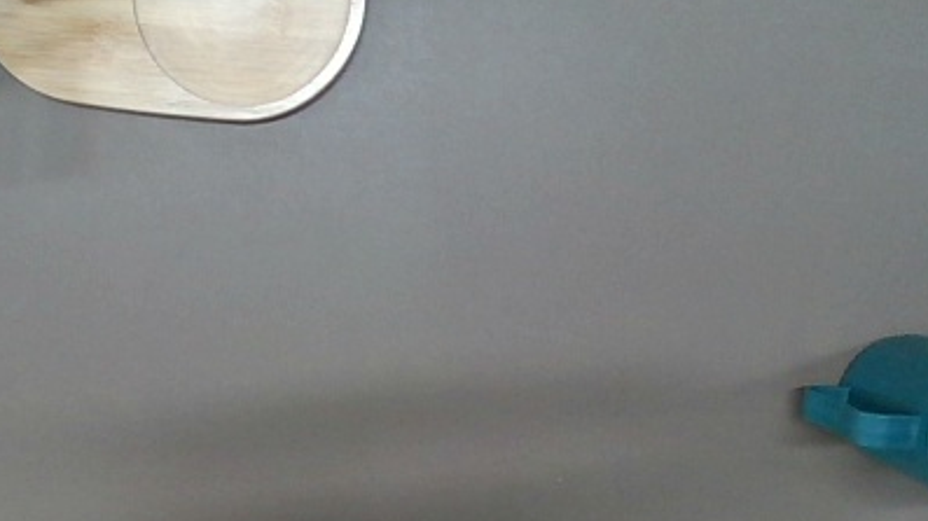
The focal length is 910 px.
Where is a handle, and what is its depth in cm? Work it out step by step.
Pixel: (826, 405)
Opposite edges: (804, 398), (920, 443)
Apparent size = sqrt((920 - 804)**2 + (443 - 398)**2) = 124 px
Physical size ~ 6.8 cm
Distance from the camera = focal length * physical size / apparent size = 910 * 6.8 / 124 = 49.9 cm
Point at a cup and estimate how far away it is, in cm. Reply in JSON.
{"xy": [924, 405], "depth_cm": 43.9}
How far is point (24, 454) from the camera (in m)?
0.544
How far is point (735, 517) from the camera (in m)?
0.534
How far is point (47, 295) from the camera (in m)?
0.529
